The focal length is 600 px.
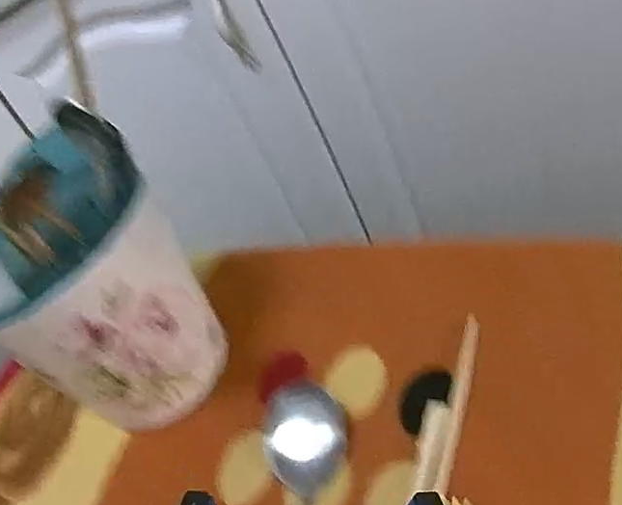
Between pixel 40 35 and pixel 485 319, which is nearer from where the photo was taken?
pixel 485 319

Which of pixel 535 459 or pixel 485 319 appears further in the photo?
pixel 485 319

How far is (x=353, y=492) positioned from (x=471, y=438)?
0.056 m

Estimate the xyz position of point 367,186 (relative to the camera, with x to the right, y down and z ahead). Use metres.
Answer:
(0.066, -0.078, 0.694)

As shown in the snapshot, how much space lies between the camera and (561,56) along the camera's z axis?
487 millimetres

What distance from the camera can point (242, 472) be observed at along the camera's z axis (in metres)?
0.270

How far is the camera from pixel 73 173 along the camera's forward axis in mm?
323

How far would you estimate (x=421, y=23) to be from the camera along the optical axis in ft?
1.704

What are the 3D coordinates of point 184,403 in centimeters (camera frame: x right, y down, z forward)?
(-6.9, 8.1, 31.2)

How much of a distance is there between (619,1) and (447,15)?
15.5 cm

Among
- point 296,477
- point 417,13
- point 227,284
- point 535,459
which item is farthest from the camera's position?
point 417,13

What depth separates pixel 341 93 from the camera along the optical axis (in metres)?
0.610

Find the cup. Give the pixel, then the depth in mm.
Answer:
(101, 332), 260 mm

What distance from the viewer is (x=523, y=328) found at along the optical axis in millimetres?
271

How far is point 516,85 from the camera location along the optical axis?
0.528m

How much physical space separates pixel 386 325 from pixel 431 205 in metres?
0.396

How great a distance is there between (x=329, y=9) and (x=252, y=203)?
0.311m

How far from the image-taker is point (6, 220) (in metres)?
0.313
